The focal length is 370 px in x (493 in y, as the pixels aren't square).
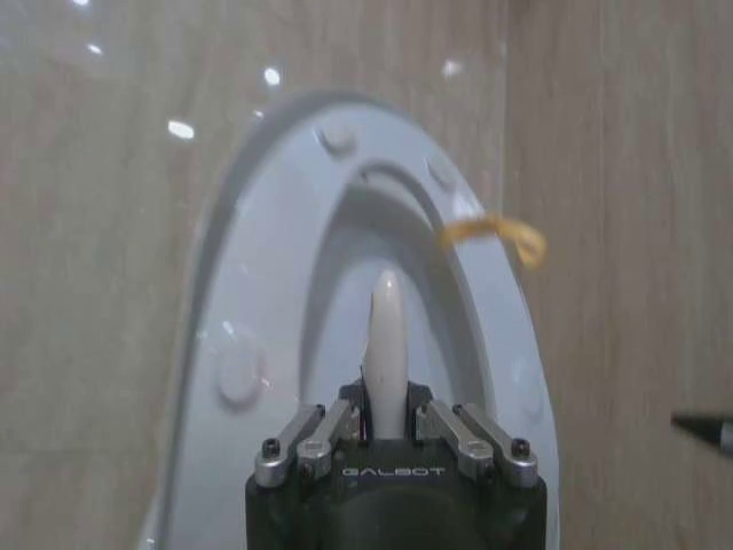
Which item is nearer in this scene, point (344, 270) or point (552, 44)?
point (344, 270)

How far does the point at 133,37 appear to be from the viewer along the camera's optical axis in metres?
0.591

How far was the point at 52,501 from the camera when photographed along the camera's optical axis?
18.55 inches

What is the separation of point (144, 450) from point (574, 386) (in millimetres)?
737

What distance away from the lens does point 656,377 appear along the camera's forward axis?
0.588m

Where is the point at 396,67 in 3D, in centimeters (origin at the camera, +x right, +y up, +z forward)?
(6.6, 35.1, 81.9)

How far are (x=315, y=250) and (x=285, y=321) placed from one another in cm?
6.1

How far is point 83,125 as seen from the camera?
21.53 inches

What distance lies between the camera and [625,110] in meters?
0.674

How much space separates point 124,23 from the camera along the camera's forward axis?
587 mm

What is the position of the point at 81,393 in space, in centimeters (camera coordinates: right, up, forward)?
(-38.3, -11.4, 50.3)

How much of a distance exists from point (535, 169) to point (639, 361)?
385 millimetres

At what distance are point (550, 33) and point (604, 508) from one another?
29.52 inches

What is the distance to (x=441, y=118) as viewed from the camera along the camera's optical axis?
848 millimetres

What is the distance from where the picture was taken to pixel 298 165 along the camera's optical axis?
368 millimetres

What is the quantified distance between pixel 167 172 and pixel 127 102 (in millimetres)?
96

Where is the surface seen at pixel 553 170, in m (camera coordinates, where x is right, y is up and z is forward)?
(0.407, 0.180, 0.808)

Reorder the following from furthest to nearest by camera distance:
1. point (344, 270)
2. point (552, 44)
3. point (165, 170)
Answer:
point (552, 44) > point (165, 170) > point (344, 270)

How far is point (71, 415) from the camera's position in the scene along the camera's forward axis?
1.621ft

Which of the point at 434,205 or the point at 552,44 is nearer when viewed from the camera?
the point at 434,205

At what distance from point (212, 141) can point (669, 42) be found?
77.7 cm

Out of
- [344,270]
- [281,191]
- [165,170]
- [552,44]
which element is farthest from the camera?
[552,44]

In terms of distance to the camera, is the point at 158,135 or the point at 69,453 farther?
the point at 158,135
